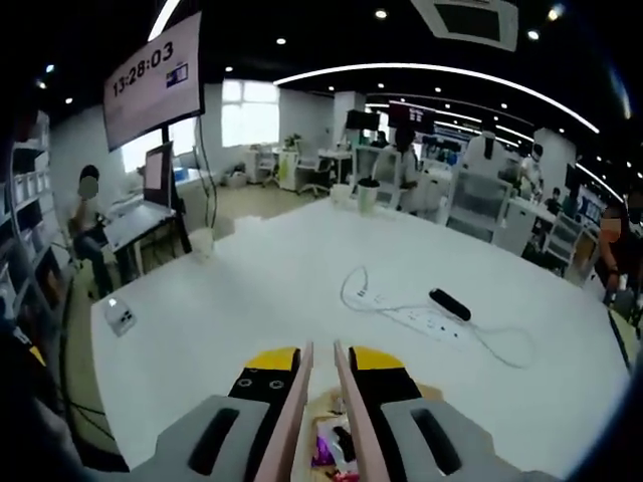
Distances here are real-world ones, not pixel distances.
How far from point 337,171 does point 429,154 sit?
10.060 feet

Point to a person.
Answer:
(85, 216)

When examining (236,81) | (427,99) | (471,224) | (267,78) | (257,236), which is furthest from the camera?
(427,99)

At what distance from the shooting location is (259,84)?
3.915m

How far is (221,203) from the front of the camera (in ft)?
10.960

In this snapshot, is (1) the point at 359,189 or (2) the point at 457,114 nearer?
(1) the point at 359,189

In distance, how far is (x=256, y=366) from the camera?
0.080 m

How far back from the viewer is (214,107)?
11.418 ft

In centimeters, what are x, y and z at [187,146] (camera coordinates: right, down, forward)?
(-285.3, -212.6, 334.6)

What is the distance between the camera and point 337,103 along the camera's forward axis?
5262mm

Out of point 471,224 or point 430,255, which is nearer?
point 430,255

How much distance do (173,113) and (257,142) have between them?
4.910m

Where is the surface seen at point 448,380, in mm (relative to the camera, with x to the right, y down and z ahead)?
(208, 222, 264)

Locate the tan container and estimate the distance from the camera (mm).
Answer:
[431,395], 223 mm

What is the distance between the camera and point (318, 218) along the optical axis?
823mm

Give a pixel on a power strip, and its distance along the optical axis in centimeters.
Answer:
[411,318], 39.4 centimeters

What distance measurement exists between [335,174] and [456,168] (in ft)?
10.173

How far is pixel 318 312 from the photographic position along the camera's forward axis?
0.408 metres

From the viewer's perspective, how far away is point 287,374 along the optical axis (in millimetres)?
76

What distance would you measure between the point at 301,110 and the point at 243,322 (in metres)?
6.179
